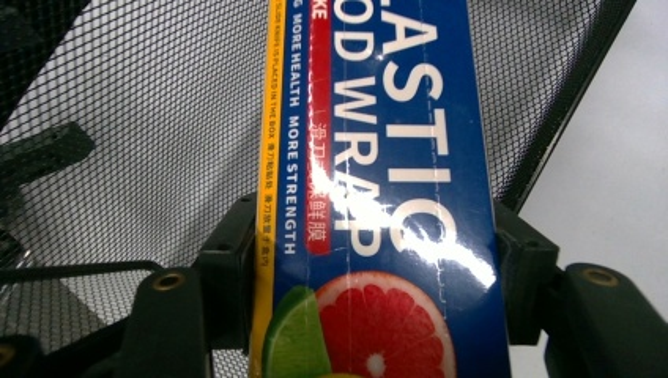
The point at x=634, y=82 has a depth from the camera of nineteen centimetres.
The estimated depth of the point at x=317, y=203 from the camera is eight centimetres.
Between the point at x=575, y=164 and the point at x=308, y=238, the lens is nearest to the point at x=308, y=238.
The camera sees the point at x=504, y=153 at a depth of twenty centimetres.
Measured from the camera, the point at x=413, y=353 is seven centimetres away.
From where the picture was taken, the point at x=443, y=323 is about seven centimetres away.
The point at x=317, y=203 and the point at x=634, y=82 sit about twenty-two centimetres from each other.
